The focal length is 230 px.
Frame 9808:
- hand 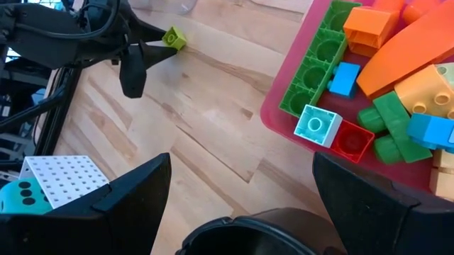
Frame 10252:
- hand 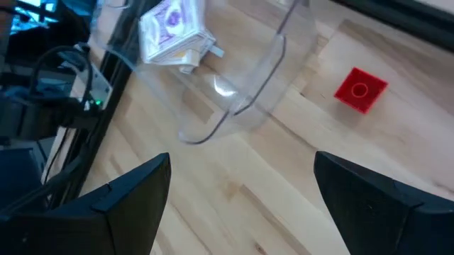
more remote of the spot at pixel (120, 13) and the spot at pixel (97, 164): the spot at pixel (97, 164)
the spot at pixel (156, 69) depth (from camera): 39.5 cm
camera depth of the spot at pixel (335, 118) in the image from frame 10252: 23.8 cm
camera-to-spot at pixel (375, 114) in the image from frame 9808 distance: 21.7 cm
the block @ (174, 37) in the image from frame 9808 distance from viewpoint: 39.7 cm
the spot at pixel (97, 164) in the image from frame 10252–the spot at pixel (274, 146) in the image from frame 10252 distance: 41.8 cm
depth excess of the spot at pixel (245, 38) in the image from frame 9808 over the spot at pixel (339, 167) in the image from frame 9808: 25.5 cm
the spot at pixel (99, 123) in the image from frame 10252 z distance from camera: 46.1 cm
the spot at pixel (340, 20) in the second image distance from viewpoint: 23.5 cm
